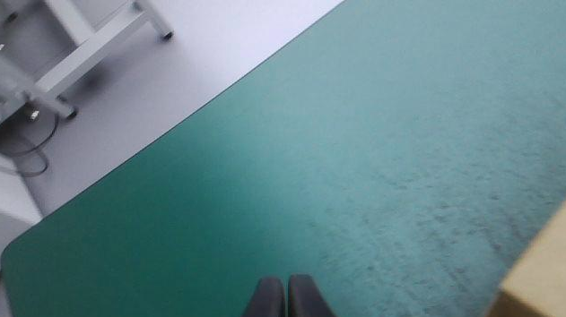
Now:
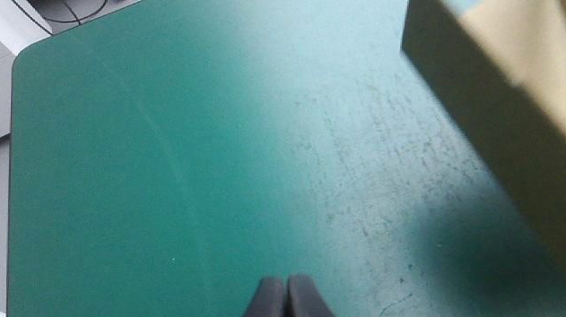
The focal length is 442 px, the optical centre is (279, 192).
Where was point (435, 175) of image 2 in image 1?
[379, 296]
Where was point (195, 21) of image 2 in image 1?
[147, 190]
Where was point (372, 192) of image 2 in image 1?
out of view
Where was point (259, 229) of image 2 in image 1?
out of view
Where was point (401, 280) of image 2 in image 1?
out of view
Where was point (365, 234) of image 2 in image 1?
out of view
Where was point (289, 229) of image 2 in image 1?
out of view
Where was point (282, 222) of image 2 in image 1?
out of view
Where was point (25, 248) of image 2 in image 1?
out of view
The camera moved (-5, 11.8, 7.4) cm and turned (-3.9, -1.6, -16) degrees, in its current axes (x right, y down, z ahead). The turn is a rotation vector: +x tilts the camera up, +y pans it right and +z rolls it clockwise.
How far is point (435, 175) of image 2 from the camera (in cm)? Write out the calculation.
Match in image 1: (379, 296)
Lens distortion: small
With the camera's turn undone = (379, 296) rotated by (3.9, 1.6, 16) degrees = (362, 290)
Shift in y = 290 - 175 = 115 px
Pixels from centre = 290 - 192 = 98 px
Depth = (focal length * move down - pixels from centre * move ahead) / shift = (442 * 11.8 - 98 * 7.4) / 115 = (5215.6 - 725.2) / 115 = 4490.4 / 115 = 39.0 cm
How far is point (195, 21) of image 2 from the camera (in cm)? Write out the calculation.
Match in image 1: (147, 190)
Lens distortion: small
With the camera's turn undone = (147, 190) rotated by (3.9, 1.6, 16) degrees = (169, 126)
Shift in y = 126 - 21 = 105 px
Pixels from centre = 126 - 192 = -66 px
Depth = (focal length * move down - pixels from centre * move ahead) / shift = (442 * 11.8 - (-66) * 7.4) / 105 = (5215.6 - (-488.4)) / 105 = 5704 / 105 = 54.3 cm
